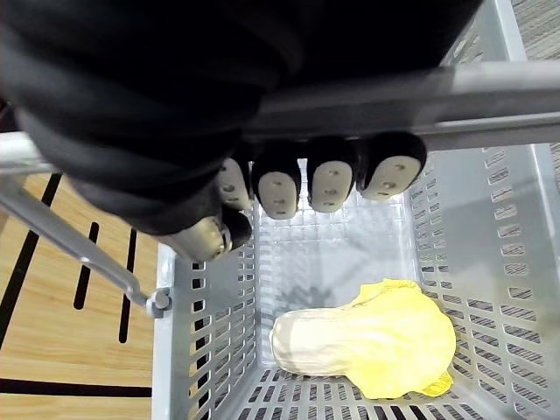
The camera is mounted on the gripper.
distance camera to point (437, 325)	25cm.
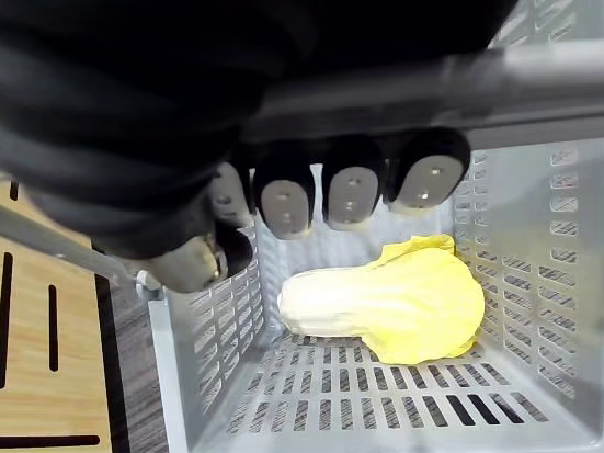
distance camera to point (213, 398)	24cm.
